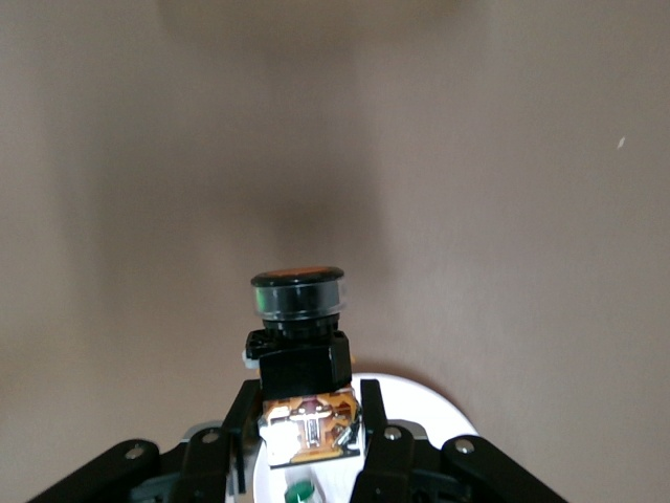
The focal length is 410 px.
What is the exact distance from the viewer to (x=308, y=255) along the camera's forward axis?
1.058 feet

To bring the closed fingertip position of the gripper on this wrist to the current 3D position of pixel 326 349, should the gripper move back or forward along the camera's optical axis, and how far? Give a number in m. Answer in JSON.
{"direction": "back", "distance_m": 0.030}

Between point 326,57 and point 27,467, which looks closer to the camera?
point 326,57

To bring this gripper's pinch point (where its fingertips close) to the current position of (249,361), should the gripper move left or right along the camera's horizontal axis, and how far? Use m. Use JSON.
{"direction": "left", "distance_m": 0.019}

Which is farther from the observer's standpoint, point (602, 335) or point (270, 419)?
point (602, 335)

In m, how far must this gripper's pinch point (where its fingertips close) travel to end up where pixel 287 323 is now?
0.05

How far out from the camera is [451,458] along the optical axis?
0.339 ft

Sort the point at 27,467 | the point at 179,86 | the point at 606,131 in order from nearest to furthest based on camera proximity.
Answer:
the point at 606,131 → the point at 179,86 → the point at 27,467

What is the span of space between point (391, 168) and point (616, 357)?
22.1cm

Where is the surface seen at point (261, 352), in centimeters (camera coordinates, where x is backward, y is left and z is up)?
(-13.6, 2.6, -3.3)

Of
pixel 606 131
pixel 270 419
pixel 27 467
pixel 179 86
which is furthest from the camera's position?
pixel 27 467

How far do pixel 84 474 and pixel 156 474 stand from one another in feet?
0.06

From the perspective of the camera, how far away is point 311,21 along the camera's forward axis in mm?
316

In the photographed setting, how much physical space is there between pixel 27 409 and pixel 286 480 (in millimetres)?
238

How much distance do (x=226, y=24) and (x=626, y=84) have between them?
1.008ft

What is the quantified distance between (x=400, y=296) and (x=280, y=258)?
0.327 ft

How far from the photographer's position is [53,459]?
0.35m

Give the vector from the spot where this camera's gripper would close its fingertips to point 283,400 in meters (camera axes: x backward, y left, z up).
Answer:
(0.029, 0.007, 0.011)

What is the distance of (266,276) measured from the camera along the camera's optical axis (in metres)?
0.14

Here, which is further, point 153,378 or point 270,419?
point 153,378

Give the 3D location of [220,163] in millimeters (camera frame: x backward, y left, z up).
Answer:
(-328, 95, 72)

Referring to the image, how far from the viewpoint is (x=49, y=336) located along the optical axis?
0.35 m

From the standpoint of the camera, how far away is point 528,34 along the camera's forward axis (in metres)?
0.30

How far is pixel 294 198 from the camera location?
322 mm

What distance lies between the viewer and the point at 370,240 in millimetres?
317

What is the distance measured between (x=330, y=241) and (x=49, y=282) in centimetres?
24.7

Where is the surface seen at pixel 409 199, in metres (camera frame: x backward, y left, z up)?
(-0.312, -0.056, 0.041)
